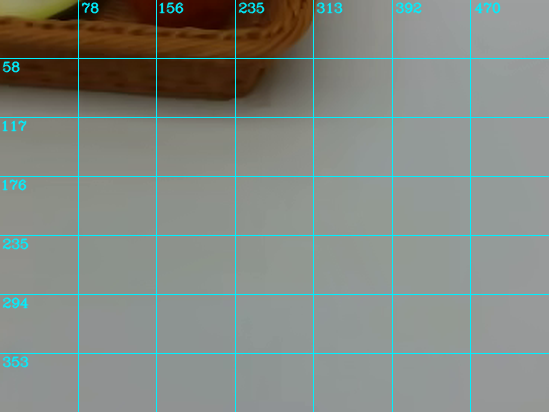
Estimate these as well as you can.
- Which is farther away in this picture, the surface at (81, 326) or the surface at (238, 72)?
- The surface at (238, 72)
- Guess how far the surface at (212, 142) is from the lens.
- 548 millimeters
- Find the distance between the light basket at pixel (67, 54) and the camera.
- 531 millimeters
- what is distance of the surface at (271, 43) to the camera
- 511 millimeters
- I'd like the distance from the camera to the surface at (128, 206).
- 510 millimeters
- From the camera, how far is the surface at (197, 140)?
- 548 millimeters
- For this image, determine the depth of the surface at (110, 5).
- 616 millimeters
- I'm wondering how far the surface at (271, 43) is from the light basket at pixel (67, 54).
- 122 millimeters
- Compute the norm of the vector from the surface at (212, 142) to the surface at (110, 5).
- 141 millimeters
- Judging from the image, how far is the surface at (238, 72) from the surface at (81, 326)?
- 183 millimeters
